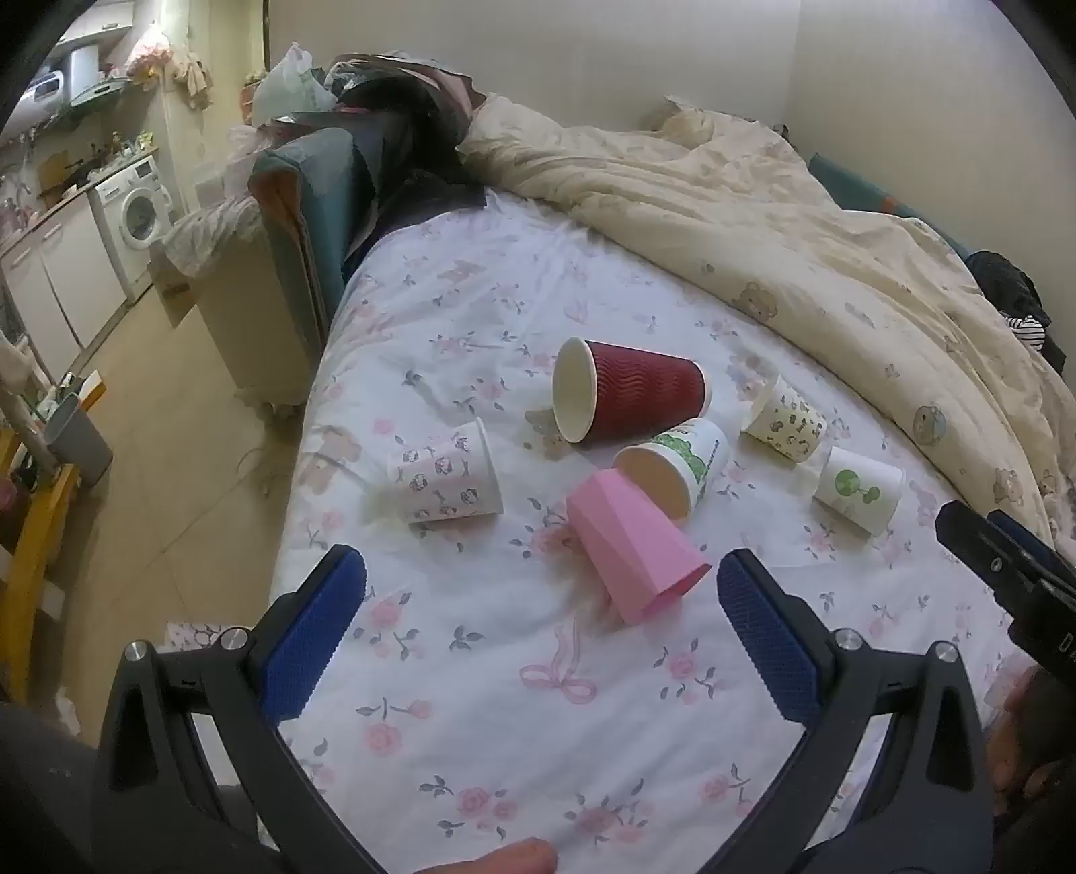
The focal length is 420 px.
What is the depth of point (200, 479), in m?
0.815
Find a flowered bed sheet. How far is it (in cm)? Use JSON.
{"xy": [487, 705], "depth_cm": 20.7}
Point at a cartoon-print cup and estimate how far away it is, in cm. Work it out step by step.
Pixel: (438, 481)
Endpoints: (392, 488), (493, 465)
Apparent span = √((493 − 392)² + (488 − 465)²) = 104 px
True span ≈ 6.9 cm
Depth = focal length × true span / apparent span = 420 × 6.9 / 104 = 27.9 cm
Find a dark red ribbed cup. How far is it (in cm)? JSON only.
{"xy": [610, 392], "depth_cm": 31.1}
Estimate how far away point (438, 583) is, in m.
0.261
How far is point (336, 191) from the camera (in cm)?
40.7
